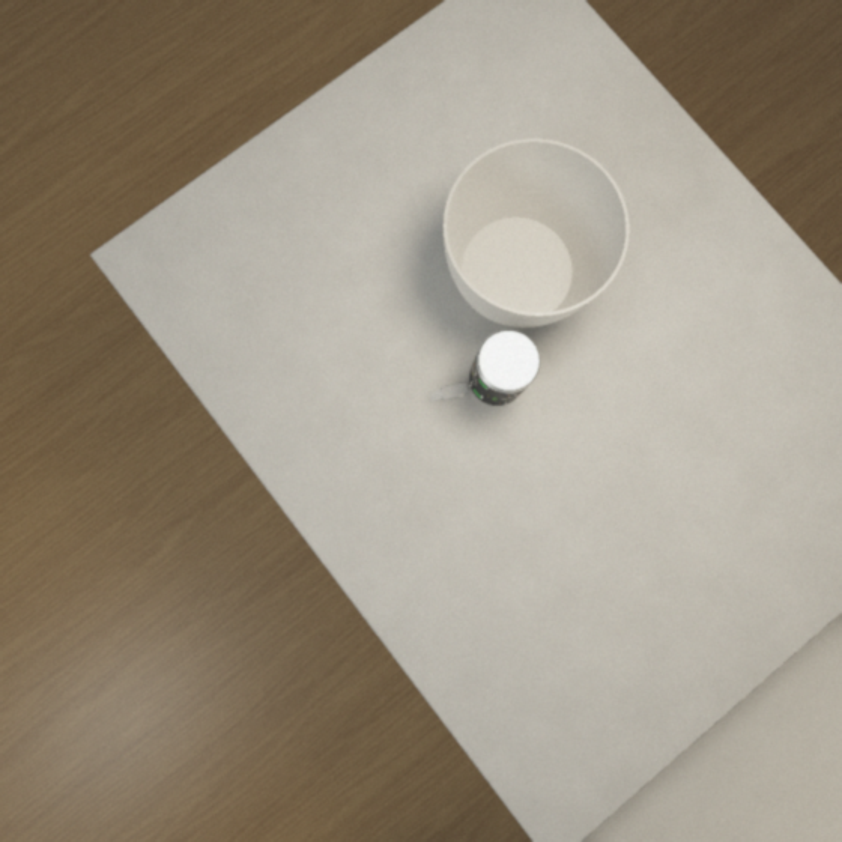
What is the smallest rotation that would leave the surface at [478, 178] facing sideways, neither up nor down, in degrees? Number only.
6
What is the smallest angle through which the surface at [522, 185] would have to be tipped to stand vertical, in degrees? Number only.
13
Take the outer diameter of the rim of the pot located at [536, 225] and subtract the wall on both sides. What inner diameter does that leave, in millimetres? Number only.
202
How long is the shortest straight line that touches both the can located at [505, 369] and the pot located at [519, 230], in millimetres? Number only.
11
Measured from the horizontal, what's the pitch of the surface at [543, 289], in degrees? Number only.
0
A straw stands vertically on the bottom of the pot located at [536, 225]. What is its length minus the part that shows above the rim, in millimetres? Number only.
134
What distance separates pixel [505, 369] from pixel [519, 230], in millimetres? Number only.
240
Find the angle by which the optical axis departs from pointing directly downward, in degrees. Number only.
7
